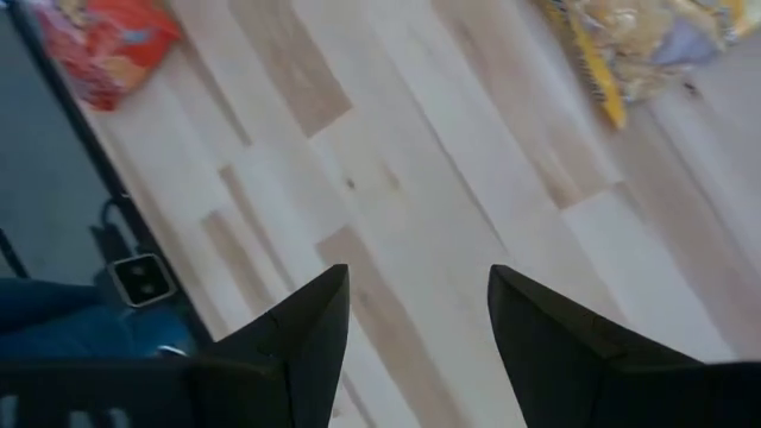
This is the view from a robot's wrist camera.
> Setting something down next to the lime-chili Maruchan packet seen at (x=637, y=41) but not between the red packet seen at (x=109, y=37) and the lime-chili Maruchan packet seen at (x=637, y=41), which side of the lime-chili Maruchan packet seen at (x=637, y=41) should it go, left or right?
Right
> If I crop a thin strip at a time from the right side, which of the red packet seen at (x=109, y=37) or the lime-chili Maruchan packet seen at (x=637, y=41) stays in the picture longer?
The red packet
